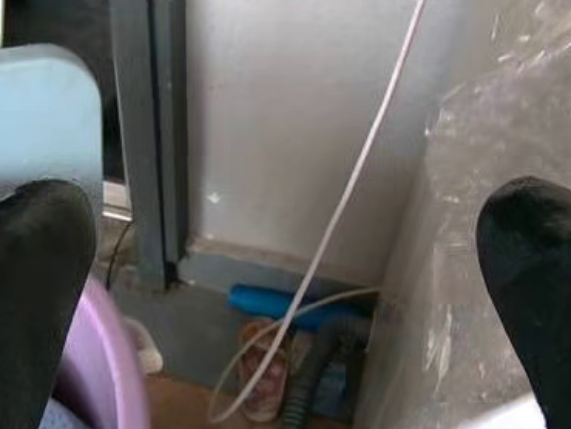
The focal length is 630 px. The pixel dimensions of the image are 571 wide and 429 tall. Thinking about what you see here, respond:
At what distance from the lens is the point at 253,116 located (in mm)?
853

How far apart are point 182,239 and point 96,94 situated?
579 millimetres

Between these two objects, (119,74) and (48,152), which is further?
(119,74)

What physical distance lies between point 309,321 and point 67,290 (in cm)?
91.7

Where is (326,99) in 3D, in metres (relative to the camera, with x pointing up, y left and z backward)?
(0.152, -0.054, -0.816)

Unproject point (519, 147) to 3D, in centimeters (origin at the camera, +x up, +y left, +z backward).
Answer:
(2.1, -7.1, -19.1)

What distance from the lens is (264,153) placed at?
2.904ft

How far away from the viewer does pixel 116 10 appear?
71.8 cm

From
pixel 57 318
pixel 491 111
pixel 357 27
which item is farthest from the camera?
pixel 357 27

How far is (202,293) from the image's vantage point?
3.403ft

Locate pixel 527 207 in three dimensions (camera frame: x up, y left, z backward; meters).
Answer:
(0.001, -0.035, -0.093)

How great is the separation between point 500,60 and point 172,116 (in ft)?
2.21

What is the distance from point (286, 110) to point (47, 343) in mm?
772

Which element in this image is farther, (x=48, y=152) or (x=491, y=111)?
(x=48, y=152)

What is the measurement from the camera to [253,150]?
0.89m

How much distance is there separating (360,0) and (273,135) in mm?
226

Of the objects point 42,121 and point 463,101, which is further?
point 42,121

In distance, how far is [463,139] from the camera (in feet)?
0.64

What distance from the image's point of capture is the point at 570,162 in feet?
0.60

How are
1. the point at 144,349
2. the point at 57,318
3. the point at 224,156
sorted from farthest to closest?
1. the point at 224,156
2. the point at 144,349
3. the point at 57,318

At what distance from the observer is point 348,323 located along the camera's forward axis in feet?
3.15

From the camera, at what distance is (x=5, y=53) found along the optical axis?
384 mm

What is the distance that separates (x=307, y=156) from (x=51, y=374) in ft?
2.63
